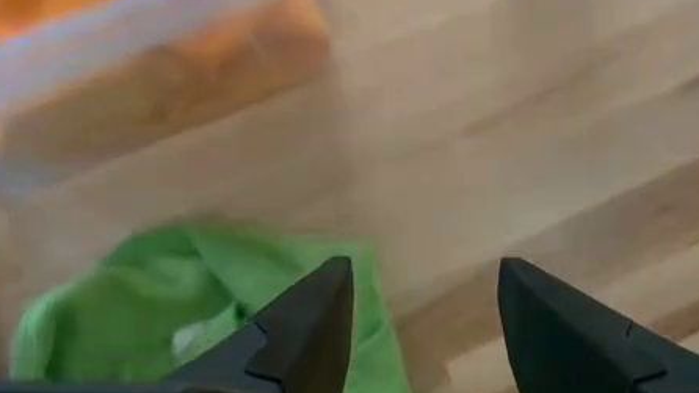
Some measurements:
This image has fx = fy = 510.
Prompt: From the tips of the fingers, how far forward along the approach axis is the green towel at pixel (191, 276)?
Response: I'd say 126 mm.

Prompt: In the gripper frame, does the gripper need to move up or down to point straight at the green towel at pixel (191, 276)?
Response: Shift down.

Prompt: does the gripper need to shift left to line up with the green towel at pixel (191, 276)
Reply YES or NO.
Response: YES.

